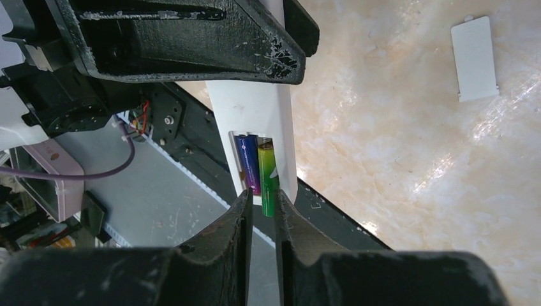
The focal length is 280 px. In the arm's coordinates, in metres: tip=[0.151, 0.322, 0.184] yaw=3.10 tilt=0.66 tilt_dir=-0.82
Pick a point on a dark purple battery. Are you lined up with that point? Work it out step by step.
Dark purple battery: pixel (247, 141)
Going straight down, the gripper lands at: (267, 189)
Offset right in the picture: about -0.009 m
Offset up in the picture: about 0.028 m
Picture right, in the arm's axes = (cos(yaw), sin(yaw)) = (cos(3.10), sin(3.10)) = (-0.999, 0.042)
Picture up, in the arm's axes = (-sin(yaw), cos(yaw)) = (-0.042, -0.999)
Move = offset right * picture right + offset up * picture up = -0.009 * (-0.999, 0.042) + 0.028 * (-0.042, -0.999) = (0.008, -0.028) m
Goal = tip + move = (0.151, 0.322) + (0.008, -0.028) = (0.159, 0.294) m
Length of the move = sqrt(0.008^2 + (-0.028)^2) = 0.029 m
Lined up (within 0.02 m)? 0.029 >= 0.02, so no
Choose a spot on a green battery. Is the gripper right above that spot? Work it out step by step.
Green battery: pixel (265, 149)
Going straight down, the gripper lands at: (267, 189)
Offset right in the picture: about 0.000 m
Offset up in the picture: about 0.025 m
Picture right, in the arm's axes = (cos(yaw), sin(yaw)) = (cos(3.10), sin(3.10)) = (-0.999, 0.042)
Picture up, in the arm's axes = (-sin(yaw), cos(yaw)) = (-0.042, -0.999)
Move = offset right * picture right + offset up * picture up = 0.000 * (-0.999, 0.042) + 0.025 * (-0.042, -0.999) = (-0.001, -0.025) m
Goal = tip + move = (0.151, 0.322) + (-0.001, -0.025) = (0.150, 0.297) m
Length of the move = sqrt((-0.001)^2 + (-0.025)^2) = 0.025 m
Lined up (within 0.02 m)? 0.025 >= 0.02, so no
